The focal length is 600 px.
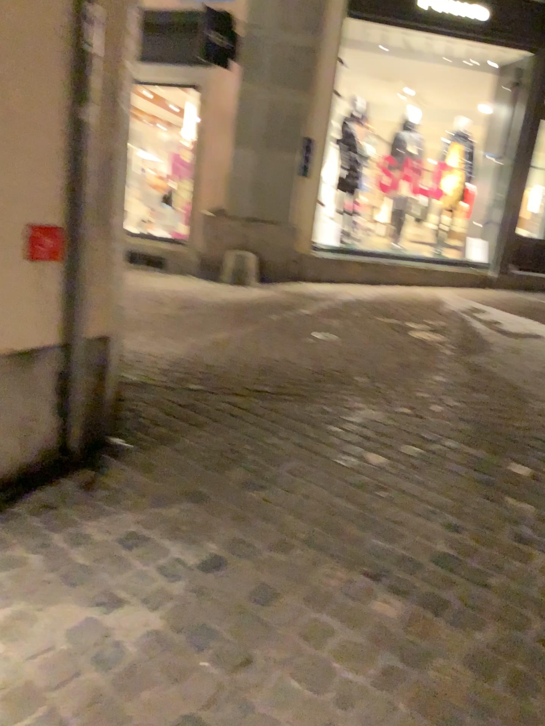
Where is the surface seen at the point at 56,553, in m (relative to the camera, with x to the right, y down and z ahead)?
(-0.64, 0.59, 1.80)

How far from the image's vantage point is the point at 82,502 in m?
2.06

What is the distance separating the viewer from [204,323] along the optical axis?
15.2ft

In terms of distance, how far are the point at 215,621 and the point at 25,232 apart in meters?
1.39

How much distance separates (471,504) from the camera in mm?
2201

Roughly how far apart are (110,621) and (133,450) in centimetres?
90

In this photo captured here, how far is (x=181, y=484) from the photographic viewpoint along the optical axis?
220 cm

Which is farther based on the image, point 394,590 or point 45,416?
point 45,416

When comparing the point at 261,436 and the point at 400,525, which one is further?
the point at 261,436

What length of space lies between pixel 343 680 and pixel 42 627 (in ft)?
2.52

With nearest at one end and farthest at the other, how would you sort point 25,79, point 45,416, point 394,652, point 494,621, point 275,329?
point 394,652, point 494,621, point 25,79, point 45,416, point 275,329

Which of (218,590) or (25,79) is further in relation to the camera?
(25,79)

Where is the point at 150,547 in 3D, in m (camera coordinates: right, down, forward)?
(-0.37, 0.59, 1.86)

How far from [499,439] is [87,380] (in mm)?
1849

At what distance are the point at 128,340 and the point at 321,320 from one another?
1.71 metres

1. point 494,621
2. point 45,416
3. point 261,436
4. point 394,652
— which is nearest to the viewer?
point 394,652

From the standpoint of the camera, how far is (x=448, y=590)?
176 cm

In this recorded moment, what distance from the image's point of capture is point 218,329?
4.45 meters

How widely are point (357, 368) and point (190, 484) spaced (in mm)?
1730

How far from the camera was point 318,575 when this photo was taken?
1.79 m

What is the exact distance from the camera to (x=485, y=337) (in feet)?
15.7

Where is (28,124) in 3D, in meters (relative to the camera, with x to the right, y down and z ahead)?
(-0.78, -0.74, 1.94)

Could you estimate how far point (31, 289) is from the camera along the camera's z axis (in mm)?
2119
